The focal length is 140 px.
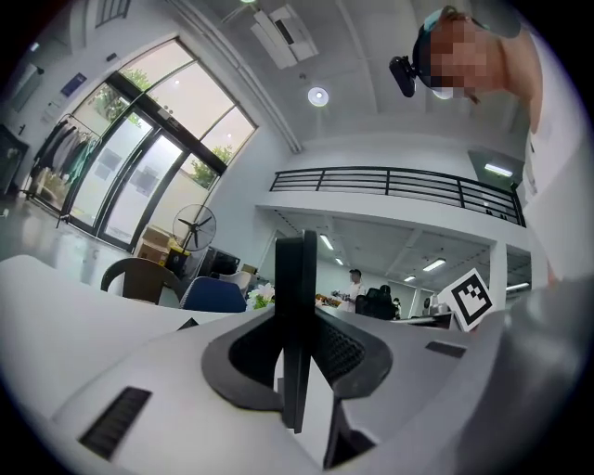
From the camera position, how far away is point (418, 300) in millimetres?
4621

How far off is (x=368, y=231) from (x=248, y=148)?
3674 mm

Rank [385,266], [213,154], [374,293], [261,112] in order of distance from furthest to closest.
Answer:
1. [385,266]
2. [261,112]
3. [213,154]
4. [374,293]

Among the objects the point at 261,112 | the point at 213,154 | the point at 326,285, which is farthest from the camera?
the point at 326,285

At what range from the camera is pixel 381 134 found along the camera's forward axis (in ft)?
9.48

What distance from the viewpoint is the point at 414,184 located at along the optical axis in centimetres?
214.9

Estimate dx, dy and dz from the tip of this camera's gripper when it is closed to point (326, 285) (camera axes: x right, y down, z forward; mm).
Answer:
(1404, 2047, 5677)

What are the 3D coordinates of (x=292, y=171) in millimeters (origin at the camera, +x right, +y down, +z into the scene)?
(-19, -1858, 3746)

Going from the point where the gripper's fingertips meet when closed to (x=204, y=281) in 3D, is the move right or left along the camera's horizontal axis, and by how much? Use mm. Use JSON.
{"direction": "left", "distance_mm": 447}

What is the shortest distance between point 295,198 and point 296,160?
1.78 metres

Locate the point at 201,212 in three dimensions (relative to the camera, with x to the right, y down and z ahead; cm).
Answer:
(-156.5, -40.9, 213.7)

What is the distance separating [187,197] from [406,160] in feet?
15.90

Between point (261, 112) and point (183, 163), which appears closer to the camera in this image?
point (183, 163)

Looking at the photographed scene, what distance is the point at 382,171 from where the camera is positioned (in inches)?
101.13

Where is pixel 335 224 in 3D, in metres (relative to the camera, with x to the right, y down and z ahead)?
(1.090, -0.307, 3.545)

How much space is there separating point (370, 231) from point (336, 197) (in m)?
1.28

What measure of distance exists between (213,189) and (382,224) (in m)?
3.79

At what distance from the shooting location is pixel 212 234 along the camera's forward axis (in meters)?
2.23

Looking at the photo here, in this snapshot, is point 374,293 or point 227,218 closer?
point 374,293

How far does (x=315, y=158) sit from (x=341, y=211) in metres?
2.18

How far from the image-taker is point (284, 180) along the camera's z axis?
151.43 inches

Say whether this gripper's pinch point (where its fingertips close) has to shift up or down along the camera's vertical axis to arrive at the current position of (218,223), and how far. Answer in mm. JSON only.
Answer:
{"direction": "up", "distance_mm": 367}

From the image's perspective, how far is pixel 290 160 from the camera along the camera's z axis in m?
4.22

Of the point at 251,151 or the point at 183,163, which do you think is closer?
the point at 183,163

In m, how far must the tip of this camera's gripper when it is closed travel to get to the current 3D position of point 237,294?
0.80

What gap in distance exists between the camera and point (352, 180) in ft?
9.27

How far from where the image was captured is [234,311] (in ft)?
2.32
